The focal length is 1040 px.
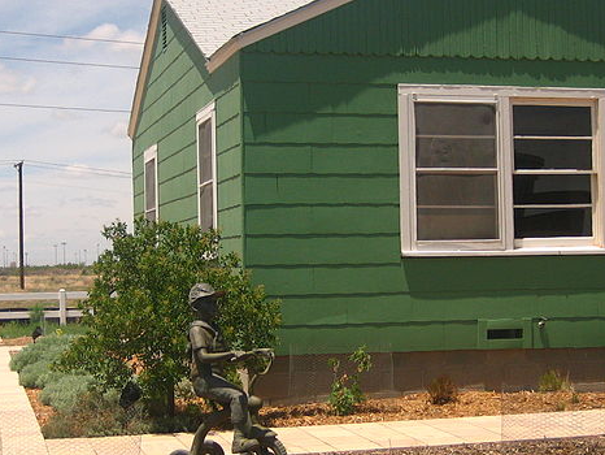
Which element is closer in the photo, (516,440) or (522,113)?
(516,440)

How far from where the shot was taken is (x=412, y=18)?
1079 cm

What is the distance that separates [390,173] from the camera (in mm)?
10572

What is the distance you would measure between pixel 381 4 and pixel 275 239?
8.71ft

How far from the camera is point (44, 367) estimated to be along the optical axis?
43.6 feet

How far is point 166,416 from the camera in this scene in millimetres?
9357

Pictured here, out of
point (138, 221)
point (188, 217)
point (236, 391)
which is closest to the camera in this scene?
point (236, 391)

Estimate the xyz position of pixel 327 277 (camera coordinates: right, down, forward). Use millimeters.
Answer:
(254, 501, 10385)

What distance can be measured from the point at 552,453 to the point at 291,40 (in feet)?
16.8

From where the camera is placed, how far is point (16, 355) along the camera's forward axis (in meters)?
15.6

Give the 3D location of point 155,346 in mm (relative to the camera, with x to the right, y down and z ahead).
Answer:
(-1299, 1047, 9122)

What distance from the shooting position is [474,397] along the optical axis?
1056cm

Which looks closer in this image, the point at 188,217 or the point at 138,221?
the point at 138,221

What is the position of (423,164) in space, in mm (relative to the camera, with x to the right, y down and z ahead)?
(1258, -651, 10795)

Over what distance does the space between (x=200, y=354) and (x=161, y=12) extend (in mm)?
8848

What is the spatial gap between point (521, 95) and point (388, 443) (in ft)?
14.5

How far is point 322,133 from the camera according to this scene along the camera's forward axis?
1046cm

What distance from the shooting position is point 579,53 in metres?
11.2

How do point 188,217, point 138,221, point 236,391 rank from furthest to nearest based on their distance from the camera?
point 188,217
point 138,221
point 236,391

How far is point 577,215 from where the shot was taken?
11281 millimetres

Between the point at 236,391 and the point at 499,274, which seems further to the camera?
the point at 499,274

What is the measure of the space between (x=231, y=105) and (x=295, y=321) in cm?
231

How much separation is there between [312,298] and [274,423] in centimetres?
142
